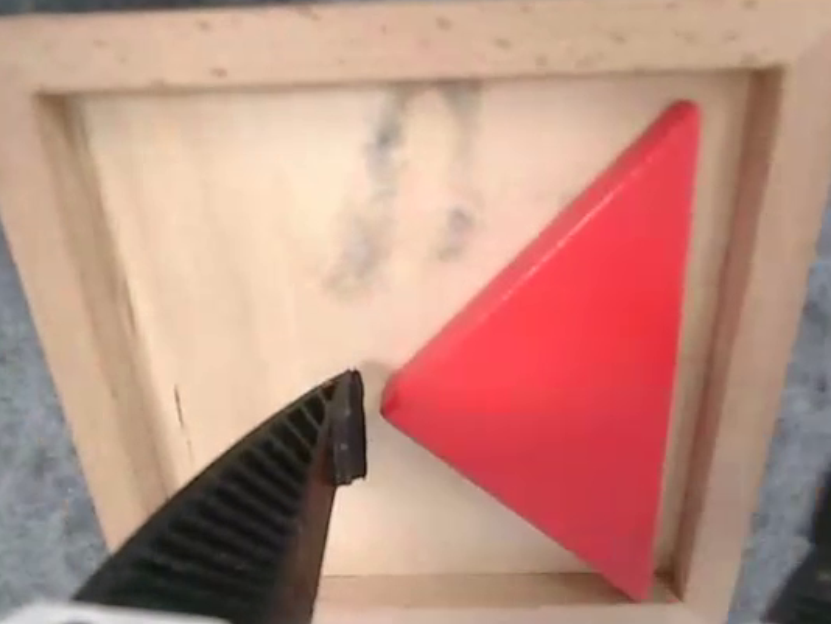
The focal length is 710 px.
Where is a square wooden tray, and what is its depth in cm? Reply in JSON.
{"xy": [388, 31], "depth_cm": 10.9}
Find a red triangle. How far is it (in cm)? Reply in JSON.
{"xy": [573, 366], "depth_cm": 12.8}
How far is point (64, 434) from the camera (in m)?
0.149
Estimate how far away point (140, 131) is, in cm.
12.3
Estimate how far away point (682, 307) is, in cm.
13.1
